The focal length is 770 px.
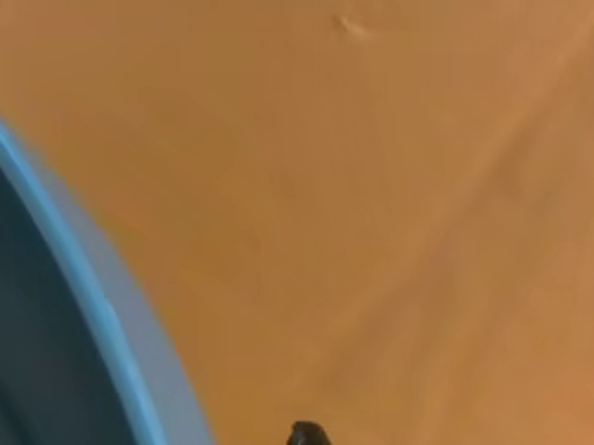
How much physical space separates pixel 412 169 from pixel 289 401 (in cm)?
18.4

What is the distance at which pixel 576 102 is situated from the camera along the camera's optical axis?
1.339ft

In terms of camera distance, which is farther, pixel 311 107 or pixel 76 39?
pixel 76 39

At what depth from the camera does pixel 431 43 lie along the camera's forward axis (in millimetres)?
426

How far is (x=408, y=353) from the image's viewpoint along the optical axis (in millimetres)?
483

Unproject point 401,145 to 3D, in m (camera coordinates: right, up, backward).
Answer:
(0.059, 0.045, -0.448)

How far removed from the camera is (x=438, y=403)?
0.484 m

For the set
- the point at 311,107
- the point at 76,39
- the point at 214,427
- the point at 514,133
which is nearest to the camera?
the point at 514,133

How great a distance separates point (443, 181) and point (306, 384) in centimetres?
16.9

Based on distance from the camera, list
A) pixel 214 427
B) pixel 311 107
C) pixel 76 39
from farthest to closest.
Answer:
pixel 214 427
pixel 76 39
pixel 311 107

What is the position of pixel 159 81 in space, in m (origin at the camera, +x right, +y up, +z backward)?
(-0.091, 0.092, -0.497)

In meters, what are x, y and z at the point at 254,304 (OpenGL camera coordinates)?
(-0.030, -0.054, -0.515)

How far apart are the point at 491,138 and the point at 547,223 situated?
56 millimetres

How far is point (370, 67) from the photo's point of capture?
443 mm

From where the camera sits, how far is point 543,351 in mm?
451

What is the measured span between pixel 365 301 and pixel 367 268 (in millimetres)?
22

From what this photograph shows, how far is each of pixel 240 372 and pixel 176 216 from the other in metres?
0.117

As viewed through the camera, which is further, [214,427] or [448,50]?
[214,427]

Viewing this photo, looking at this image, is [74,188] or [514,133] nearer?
[514,133]

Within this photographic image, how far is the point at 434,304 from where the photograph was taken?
468mm

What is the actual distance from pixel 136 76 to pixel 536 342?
299 mm

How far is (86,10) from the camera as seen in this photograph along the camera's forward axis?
0.504 m

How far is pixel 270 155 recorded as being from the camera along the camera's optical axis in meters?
0.481
